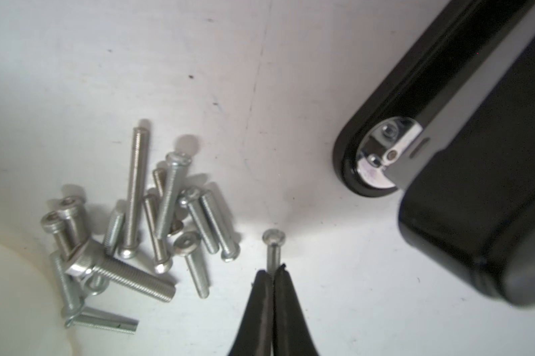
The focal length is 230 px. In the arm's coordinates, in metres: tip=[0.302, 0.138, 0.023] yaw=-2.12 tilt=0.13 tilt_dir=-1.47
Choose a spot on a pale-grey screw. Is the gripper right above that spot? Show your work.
Pale-grey screw: at (231, 249)
Spot straight below the gripper: (264, 254)
Offset right in the picture ≈ -0.016 m
Offset up in the picture ≈ 0.003 m
Picture right, in the arm's axes = (cos(yaw), sin(yaw)) = (cos(-2.12), sin(-2.12)) = (-0.522, -0.853)
Picture up, in the arm's axes = (-sin(yaw), cos(yaw)) = (0.853, -0.522)
Move = offset right · picture right + offset up · picture up = -0.016 · (-0.522, -0.853) + 0.003 · (0.853, -0.522) = (0.011, 0.012) m
New position = tip + move = (0.302, 0.138) + (0.011, 0.012) = (0.313, 0.150) m
Length of the move = √(0.011² + 0.012²) = 0.016 m
Lined up (within 0.02 m)? 0.016 < 0.02, so yes
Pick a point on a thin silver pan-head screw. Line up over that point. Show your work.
Thin silver pan-head screw: at (128, 248)
Spot straight below the gripper: (264, 254)
Offset right in the picture ≈ -0.061 m
Offset up in the picture ≈ 0.008 m
Picture right, in the arm's axes = (cos(yaw), sin(yaw)) = (cos(-2.12), sin(-2.12)) = (-0.522, -0.853)
Picture up, in the arm's axes = (-sin(yaw), cos(yaw)) = (0.853, -0.522)
Move = offset right · picture right + offset up · picture up = -0.061 · (-0.522, -0.853) + 0.008 · (0.853, -0.522) = (0.039, 0.048) m
New position = tip + move = (0.302, 0.138) + (0.039, 0.048) = (0.341, 0.186) m
Length of the move = √(0.039² + 0.048²) = 0.062 m
Lined up before the move (within 0.02 m)? 0.062 ≥ 0.02, so no
